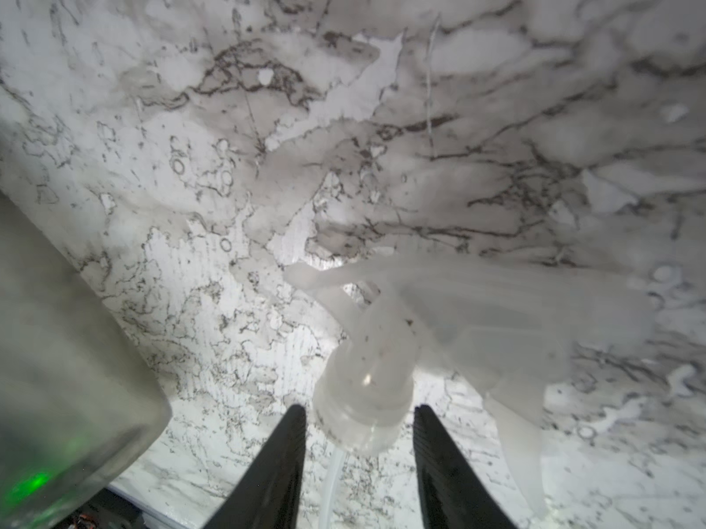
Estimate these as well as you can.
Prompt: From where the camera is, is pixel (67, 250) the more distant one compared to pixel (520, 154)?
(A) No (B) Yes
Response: B

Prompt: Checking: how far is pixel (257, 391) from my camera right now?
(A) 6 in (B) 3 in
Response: A

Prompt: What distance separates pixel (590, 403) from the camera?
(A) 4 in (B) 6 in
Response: A

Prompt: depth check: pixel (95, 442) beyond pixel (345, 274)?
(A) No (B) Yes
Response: B

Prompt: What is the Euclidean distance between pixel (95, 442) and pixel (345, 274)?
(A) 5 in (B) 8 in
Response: A

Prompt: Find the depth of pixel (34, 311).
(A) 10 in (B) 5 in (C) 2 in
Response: B

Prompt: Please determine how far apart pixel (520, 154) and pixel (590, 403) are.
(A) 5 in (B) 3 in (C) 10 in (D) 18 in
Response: B

